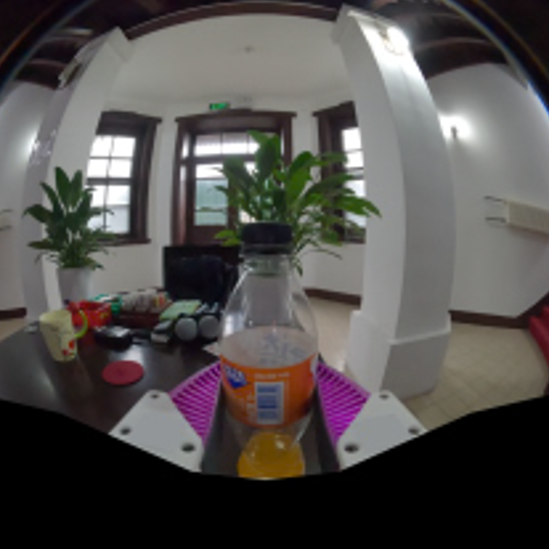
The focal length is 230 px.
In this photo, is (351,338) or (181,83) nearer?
(351,338)

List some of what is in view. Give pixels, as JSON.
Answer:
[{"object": "potted plant", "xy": [282, 200]}, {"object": "dark table", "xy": [35, 372]}, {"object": "clear plastic bottle", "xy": [269, 372]}]

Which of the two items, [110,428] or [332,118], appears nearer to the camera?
[110,428]

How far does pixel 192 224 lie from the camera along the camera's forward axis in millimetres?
3631

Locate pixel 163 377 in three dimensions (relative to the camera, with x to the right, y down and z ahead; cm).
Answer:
(-19.7, 18.6, 34.9)

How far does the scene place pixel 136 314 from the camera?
56.3cm

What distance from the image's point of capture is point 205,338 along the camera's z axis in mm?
533

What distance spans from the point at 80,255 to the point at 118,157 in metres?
3.227

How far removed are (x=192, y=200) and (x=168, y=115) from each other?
64.47 inches

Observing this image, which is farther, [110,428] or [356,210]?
[356,210]

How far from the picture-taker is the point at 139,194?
3.000m

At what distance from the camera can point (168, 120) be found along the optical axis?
291.7cm

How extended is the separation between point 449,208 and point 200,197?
11.589 feet

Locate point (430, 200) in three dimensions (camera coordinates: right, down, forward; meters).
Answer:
(0.800, -0.370, 0.930)

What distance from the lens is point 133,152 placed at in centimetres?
287.8

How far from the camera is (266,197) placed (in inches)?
25.02

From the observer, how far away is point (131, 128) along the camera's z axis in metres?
2.658

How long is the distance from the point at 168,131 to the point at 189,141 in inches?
17.13
